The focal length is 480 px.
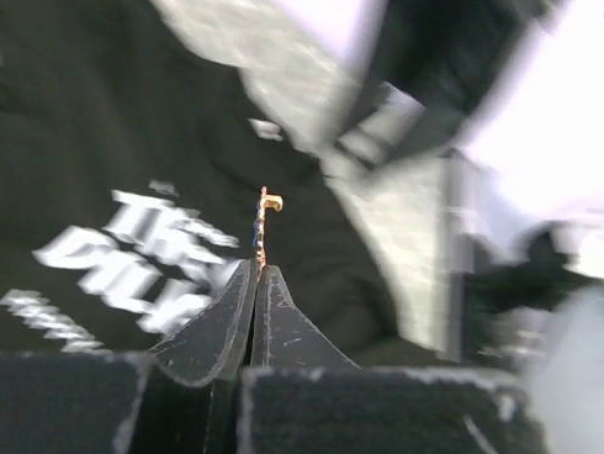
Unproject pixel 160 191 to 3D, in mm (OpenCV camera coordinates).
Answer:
(-120, -30, 403)

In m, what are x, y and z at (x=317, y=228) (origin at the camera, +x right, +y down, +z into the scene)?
(0.016, 0.002, 0.513)

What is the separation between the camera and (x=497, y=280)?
62.7 centimetres

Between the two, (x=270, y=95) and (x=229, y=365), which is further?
(x=270, y=95)

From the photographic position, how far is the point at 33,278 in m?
0.31

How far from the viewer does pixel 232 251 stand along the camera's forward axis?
41.9 cm

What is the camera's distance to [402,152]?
0.27m

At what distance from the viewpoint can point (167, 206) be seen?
399mm

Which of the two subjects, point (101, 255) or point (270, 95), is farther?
point (270, 95)

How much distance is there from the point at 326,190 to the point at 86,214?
26.9 centimetres

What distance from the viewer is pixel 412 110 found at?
0.25 m

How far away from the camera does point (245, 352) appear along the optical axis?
0.08m

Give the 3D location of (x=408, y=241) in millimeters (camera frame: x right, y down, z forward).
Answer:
(138, 18, 635)

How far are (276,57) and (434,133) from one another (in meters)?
0.41

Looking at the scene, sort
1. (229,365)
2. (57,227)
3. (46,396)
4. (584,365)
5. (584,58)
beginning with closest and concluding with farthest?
1. (46,396)
2. (229,365)
3. (57,227)
4. (584,58)
5. (584,365)

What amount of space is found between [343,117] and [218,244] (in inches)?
7.39

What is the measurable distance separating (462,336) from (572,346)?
339 mm

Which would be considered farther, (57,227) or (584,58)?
(584,58)

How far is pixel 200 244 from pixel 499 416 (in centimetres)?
38.8

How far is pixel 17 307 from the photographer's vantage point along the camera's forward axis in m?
0.30

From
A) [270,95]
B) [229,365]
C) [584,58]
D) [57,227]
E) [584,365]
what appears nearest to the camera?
[229,365]

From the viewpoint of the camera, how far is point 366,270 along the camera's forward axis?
0.53m

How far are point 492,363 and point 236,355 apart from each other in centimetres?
60.7
